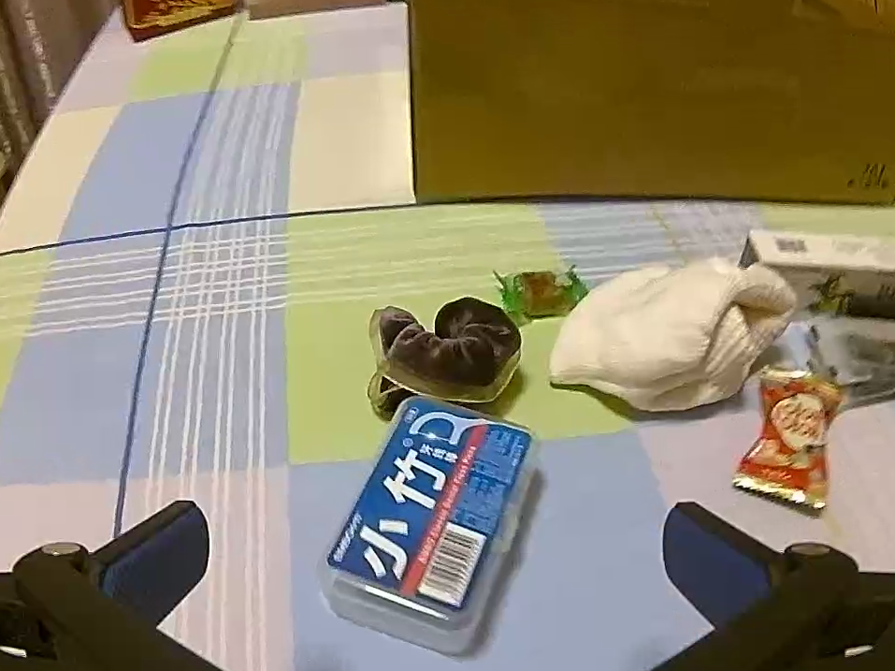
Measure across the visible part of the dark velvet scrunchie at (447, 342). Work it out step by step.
True span ≈ 5.9 cm
Edge pixels: (376, 363), (521, 347)
Span in pixels = √((521 − 376)² + (363 − 347)²) = 146 px
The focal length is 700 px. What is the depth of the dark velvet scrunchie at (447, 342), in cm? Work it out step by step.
Depth = focal length × true span ÷ span in pixels = 700 × 5.9 ÷ 146 = 28.3 cm
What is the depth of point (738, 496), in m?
0.264
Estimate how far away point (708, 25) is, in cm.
31.6
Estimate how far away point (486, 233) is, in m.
0.384
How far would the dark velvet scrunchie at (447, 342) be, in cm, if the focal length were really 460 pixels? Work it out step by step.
Depth = focal length × true span ÷ span in pixels = 460 × 5.9 ÷ 146 = 18.6 cm
